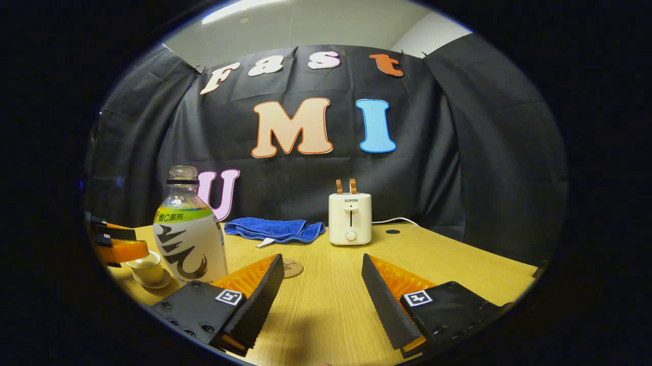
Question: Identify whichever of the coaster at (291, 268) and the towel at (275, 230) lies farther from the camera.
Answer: towel

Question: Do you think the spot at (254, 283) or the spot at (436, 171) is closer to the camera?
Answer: spot at (254, 283)

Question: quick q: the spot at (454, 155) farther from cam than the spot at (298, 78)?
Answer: no

